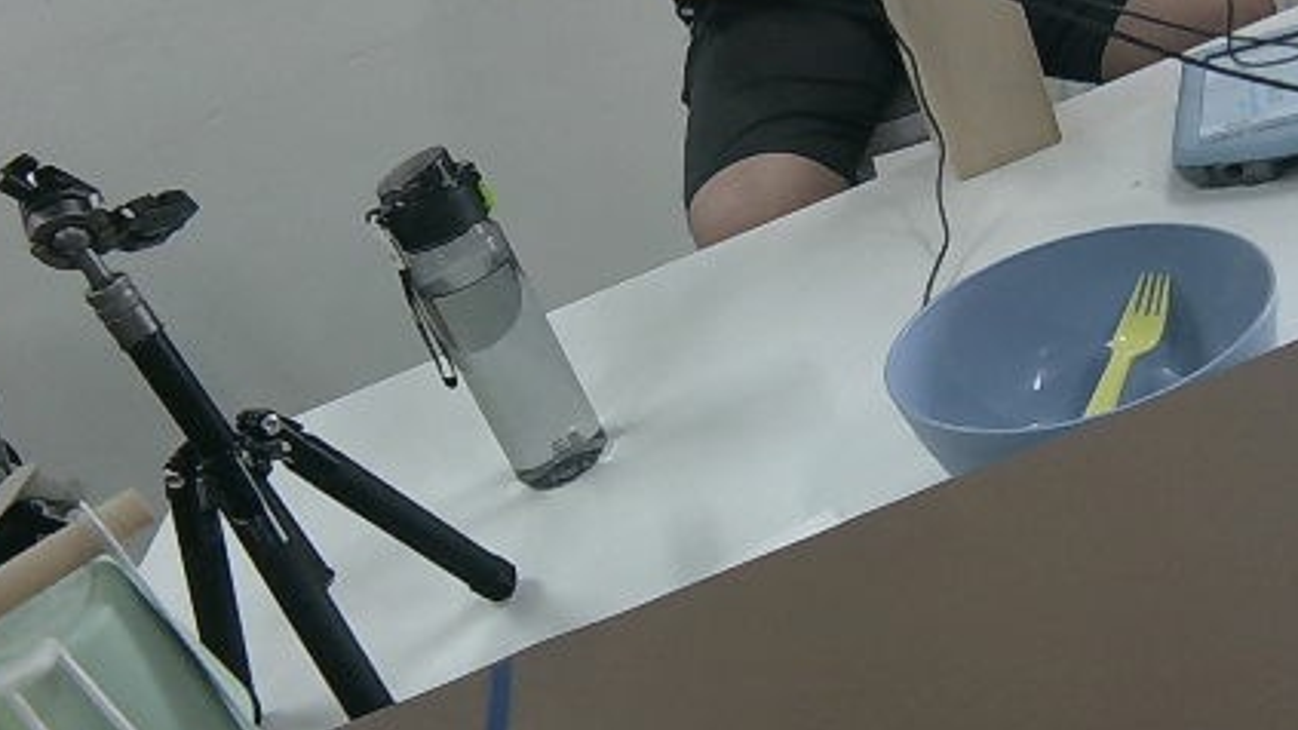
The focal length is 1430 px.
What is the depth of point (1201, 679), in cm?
45.8
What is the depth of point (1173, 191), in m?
1.010
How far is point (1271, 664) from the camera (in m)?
0.454
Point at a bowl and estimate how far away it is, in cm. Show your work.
Location: (992, 372)
Edge pixels: (895, 400), (1263, 255)
Size in the image = sqrt((1263 - 895)**2 + (400 - 255)**2) = 396 px
True size ~ 19.1 cm
Depth = focal length * true size / size in the image = 1430 * 19.1 / 396 = 69.0 cm
